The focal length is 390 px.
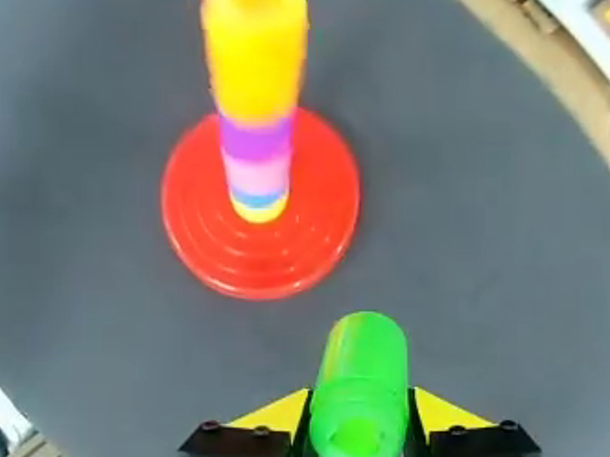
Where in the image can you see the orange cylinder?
(255, 23)

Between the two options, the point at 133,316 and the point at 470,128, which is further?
the point at 470,128

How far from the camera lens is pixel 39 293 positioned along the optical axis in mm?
317

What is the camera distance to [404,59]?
37.5cm

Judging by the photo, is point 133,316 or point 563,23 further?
point 563,23

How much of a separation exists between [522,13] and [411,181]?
1458 mm

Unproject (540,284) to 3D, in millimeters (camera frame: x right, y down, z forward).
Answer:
(251, 59, 360)

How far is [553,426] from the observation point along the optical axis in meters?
0.34

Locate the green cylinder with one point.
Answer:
(362,393)

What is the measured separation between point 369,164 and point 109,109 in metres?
0.27

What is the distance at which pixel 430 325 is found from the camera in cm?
34.5

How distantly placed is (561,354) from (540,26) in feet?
4.59

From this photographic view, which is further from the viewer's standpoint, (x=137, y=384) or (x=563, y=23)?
(x=563, y=23)

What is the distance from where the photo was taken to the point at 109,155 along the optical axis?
33.8 cm

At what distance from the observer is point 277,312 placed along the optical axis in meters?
0.34

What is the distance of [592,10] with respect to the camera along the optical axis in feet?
3.49

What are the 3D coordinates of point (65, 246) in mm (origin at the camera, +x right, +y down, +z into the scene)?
(-233, 13, 325)

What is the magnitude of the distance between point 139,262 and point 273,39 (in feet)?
0.90

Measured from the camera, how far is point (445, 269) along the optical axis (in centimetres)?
35.3
